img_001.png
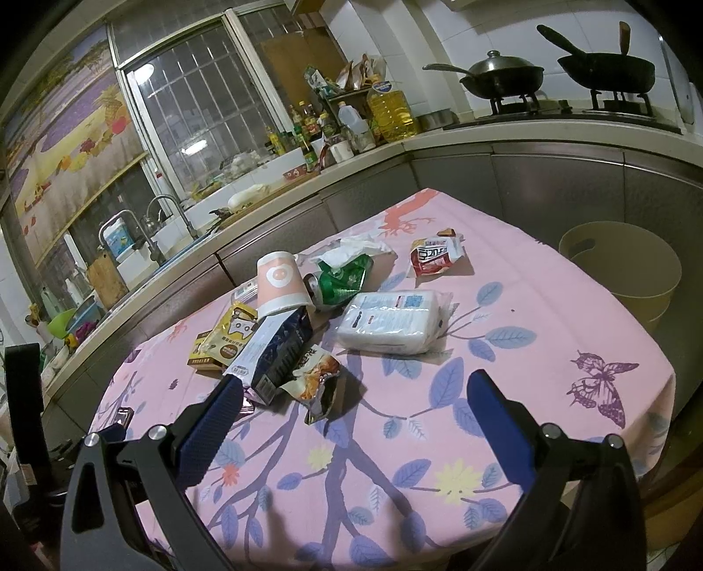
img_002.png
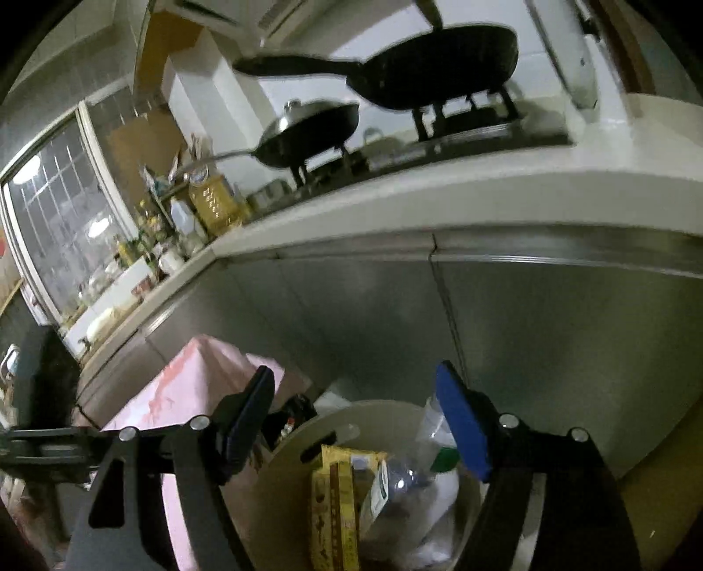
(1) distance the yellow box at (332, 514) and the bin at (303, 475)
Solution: It comes to 6.6 cm.
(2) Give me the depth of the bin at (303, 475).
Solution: It's about 25.2 cm away.
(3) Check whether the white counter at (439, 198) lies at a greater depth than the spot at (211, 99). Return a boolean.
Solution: False
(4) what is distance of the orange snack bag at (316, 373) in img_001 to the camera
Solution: The camera is 24.2 cm from the orange snack bag at (316, 373) in img_001.
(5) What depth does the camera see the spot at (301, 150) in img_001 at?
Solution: The depth is 117.4 cm.
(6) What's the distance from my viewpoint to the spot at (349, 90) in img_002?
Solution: About 68.0 cm.
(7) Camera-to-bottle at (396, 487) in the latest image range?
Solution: It's roughly 16.0 cm from the lens.
